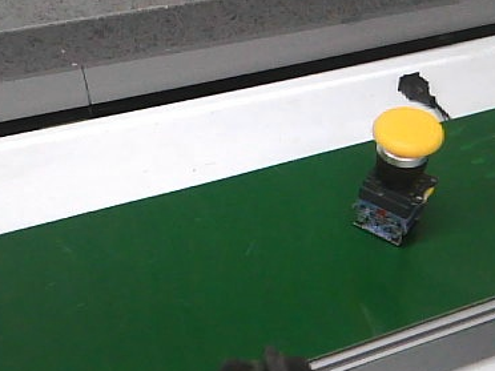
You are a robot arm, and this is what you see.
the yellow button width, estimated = 3.6 centimeters.
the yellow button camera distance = 34.6 centimeters.
